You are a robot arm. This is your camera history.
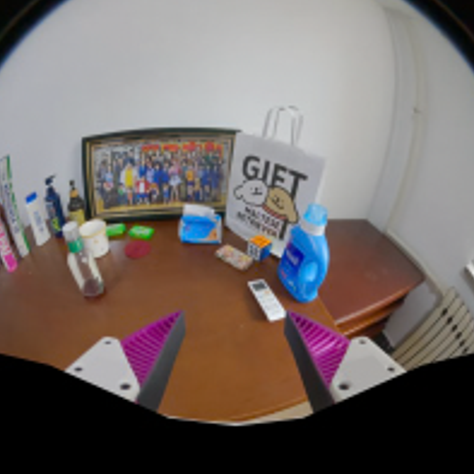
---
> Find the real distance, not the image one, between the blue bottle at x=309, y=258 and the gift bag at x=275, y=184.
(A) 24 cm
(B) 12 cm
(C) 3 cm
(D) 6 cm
(A)
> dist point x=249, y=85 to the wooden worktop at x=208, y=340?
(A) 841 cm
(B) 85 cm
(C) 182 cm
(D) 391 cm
(B)
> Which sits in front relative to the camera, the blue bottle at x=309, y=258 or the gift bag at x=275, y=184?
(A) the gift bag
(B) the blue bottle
(B)
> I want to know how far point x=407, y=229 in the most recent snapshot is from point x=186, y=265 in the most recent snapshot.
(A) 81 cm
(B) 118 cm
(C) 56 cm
(B)
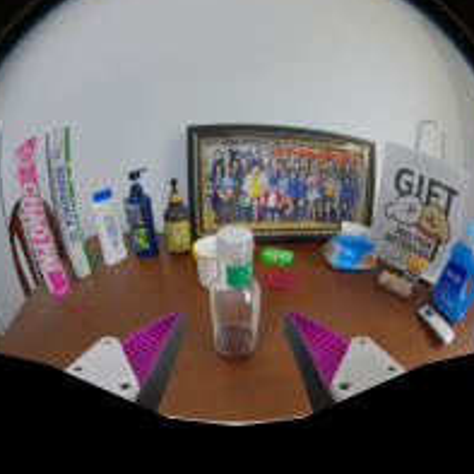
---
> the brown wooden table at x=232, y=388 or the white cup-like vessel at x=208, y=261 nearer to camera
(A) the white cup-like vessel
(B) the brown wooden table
(B)
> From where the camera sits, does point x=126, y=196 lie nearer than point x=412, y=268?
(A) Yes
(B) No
(B)
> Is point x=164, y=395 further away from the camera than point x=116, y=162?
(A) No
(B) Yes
(A)
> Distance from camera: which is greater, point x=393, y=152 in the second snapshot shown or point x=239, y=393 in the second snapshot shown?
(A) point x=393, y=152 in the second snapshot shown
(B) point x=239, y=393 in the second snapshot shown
(A)
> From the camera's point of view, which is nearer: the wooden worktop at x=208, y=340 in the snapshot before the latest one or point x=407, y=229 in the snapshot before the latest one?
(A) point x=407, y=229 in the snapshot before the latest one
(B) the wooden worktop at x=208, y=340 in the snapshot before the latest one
(B)
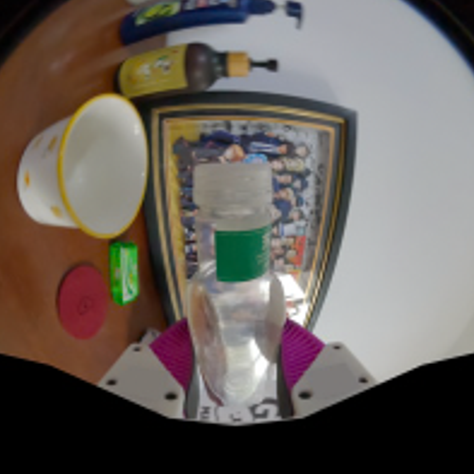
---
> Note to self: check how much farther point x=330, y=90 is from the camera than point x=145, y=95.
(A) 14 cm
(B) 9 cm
(B)
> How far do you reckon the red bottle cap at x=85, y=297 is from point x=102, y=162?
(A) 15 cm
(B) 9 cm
(A)
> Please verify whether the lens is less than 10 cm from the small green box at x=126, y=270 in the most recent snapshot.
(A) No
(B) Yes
(A)
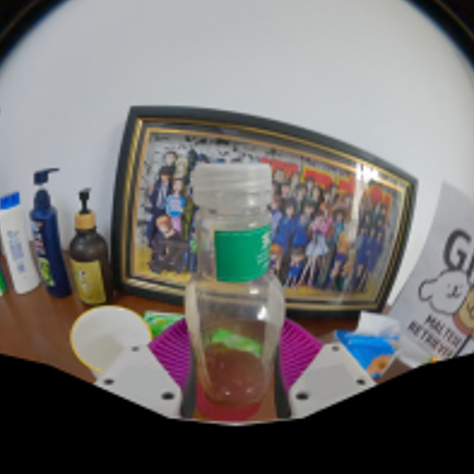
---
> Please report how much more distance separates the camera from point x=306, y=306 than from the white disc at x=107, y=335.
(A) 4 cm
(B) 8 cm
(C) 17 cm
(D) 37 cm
(C)
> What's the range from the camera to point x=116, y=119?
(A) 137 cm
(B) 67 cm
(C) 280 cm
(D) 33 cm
(D)
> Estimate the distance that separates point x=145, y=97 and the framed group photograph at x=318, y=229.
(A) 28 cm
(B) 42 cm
(B)
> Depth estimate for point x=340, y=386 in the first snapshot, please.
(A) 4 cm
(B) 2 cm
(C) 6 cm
(C)
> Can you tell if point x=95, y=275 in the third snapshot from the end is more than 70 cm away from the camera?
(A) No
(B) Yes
(A)
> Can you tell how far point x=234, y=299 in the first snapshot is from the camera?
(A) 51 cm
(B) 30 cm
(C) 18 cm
(A)
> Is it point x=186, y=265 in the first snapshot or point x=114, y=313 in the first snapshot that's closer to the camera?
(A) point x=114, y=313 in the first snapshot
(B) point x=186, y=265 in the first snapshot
(A)
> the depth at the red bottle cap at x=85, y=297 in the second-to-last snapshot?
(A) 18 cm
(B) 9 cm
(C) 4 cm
(A)
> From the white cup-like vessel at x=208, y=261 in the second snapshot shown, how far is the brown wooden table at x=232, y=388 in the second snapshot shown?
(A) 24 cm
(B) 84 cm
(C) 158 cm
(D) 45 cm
(A)
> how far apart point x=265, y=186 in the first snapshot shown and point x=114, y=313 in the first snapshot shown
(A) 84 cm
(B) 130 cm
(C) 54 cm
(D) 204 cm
(C)
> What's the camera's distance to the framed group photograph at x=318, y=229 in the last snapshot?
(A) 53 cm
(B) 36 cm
(B)
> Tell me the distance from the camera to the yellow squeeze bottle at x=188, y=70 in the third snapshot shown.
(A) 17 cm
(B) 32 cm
(A)
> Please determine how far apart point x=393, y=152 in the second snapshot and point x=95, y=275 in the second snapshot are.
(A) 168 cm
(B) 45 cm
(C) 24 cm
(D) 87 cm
(D)
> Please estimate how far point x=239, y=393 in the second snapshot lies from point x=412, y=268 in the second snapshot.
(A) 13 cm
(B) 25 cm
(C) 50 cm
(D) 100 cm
(C)
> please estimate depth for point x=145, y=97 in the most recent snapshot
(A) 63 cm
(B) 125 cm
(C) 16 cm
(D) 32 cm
(D)
